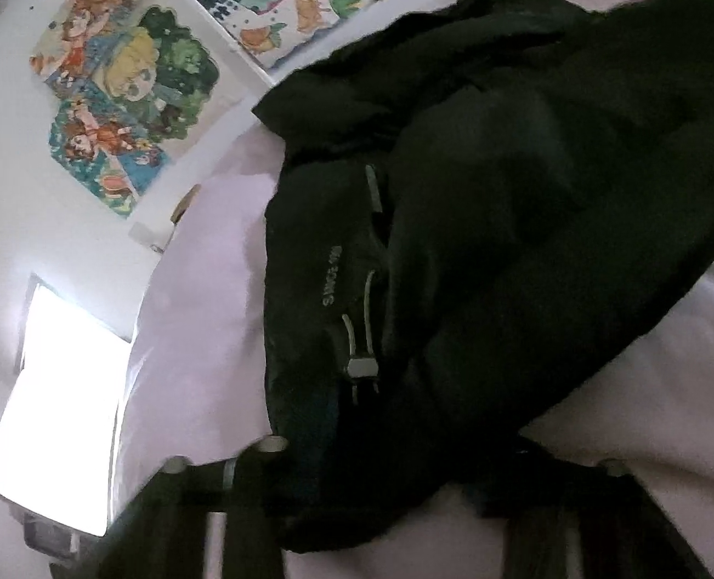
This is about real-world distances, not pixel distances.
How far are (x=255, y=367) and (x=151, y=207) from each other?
2.652 feet

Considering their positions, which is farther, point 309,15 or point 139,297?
point 139,297

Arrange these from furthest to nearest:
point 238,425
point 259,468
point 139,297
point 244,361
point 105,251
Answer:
1. point 139,297
2. point 105,251
3. point 244,361
4. point 238,425
5. point 259,468

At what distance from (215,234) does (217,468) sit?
0.30 m

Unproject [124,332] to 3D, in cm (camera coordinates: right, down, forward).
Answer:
(-91.6, 16.3, 108.0)

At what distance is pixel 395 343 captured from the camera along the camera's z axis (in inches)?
4.12

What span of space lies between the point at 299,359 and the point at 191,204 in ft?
1.43

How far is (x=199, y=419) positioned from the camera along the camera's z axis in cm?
18.0

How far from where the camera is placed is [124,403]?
257 millimetres

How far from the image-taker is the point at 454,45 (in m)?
0.29

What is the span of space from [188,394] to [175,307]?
116 mm

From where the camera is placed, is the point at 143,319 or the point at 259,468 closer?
the point at 259,468

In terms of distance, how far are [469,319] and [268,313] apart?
131mm

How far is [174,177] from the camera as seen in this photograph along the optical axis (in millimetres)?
738

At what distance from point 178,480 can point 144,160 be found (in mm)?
876

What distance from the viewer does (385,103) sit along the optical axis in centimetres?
32.7

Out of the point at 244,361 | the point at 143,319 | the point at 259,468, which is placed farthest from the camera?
the point at 143,319

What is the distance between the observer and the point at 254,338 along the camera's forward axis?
220mm

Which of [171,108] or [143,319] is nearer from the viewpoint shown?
[143,319]

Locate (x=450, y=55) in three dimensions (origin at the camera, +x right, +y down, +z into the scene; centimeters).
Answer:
(9.5, -25.8, 29.3)

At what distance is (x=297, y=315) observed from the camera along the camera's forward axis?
170 millimetres

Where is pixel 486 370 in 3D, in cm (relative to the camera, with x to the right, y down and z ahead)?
(3.2, 2.0, 7.9)

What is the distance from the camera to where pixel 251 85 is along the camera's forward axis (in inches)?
24.92
